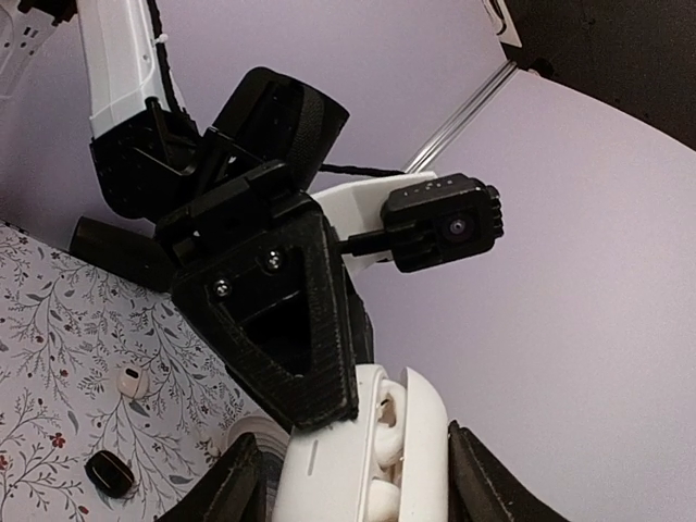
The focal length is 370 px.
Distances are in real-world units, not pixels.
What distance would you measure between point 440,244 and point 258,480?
12.0 cm

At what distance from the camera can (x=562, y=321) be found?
22.68 inches

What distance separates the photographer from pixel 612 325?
51.8cm

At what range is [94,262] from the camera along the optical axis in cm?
54.9

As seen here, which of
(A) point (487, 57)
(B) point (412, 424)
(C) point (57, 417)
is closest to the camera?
(B) point (412, 424)

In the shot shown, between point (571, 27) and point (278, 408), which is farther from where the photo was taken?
point (571, 27)

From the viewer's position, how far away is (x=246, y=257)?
12.8cm

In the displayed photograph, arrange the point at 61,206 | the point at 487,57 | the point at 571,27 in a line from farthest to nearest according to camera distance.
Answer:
the point at 571,27 → the point at 487,57 → the point at 61,206

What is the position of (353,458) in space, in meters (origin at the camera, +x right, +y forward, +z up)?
(0.001, 0.077, -0.046)

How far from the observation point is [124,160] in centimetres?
19.3

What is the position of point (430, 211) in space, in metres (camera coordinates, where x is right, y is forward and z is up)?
(0.034, 0.153, 0.020)

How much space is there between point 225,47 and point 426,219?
55.5 cm

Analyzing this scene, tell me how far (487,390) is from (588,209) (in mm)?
396

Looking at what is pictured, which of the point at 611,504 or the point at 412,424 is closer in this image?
the point at 412,424

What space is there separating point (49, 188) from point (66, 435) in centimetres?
43.0

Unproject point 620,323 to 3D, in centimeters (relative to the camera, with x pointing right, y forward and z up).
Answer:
(46.3, 51.1, -11.0)

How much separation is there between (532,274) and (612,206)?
0.705 ft

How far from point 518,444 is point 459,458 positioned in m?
0.591

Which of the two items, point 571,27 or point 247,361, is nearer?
point 247,361

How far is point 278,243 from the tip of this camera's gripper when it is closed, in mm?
73

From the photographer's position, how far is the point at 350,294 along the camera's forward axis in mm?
156

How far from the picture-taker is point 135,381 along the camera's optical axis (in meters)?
0.417

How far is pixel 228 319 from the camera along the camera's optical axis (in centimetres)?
12.0

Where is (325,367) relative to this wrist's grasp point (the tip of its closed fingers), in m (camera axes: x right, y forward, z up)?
(-0.007, 0.000, 0.024)

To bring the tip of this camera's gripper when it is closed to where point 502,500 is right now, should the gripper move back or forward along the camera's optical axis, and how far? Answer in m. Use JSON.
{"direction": "back", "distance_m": 0.036}

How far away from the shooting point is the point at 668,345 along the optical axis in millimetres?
444

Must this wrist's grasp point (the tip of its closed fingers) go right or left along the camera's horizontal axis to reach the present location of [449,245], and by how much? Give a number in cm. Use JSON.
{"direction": "right", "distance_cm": 4.3}
